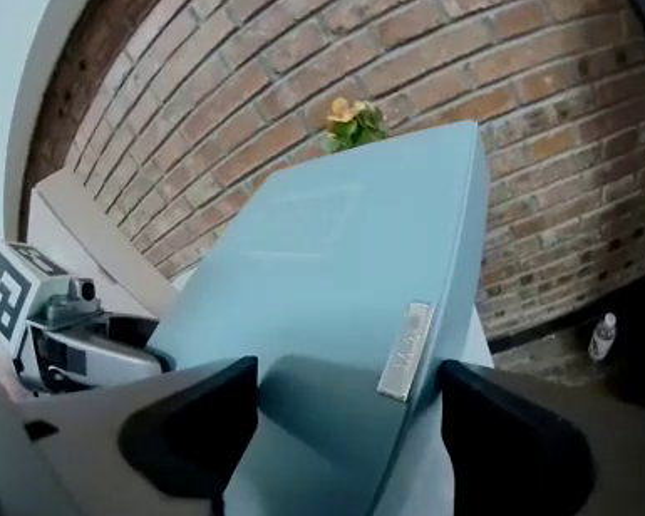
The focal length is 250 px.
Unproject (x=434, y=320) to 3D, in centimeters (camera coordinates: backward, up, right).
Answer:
(-7.8, -2.1, 3.7)

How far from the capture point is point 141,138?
0.509 metres

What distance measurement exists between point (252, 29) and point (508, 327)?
1.012 metres

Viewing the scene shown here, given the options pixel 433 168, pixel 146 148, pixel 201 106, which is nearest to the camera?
pixel 433 168

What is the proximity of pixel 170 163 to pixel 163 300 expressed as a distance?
358 millimetres

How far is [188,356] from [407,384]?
119mm

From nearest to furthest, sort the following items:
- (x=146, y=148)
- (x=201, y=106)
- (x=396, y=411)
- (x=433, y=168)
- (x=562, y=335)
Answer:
(x=396, y=411) → (x=433, y=168) → (x=201, y=106) → (x=146, y=148) → (x=562, y=335)

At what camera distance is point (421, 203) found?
0.341 feet

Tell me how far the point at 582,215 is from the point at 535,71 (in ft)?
1.157

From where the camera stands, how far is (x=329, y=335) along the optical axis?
0.318 ft

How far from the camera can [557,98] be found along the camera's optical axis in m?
0.292

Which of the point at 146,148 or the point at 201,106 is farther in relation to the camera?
the point at 146,148

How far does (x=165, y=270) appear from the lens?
0.793 m

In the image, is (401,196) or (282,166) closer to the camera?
(401,196)

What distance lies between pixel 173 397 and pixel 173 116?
60.2 cm

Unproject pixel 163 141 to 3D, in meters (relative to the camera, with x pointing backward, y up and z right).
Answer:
(-0.506, 0.260, -0.371)

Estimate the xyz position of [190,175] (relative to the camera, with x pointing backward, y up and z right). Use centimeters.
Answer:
(-54.9, 19.0, -31.4)

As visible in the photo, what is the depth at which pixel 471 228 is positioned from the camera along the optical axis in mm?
98

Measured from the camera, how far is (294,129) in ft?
1.458

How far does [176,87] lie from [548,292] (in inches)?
41.65

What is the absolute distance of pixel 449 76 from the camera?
0.330 meters

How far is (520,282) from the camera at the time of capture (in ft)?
1.841

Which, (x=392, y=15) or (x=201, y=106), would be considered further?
(x=201, y=106)
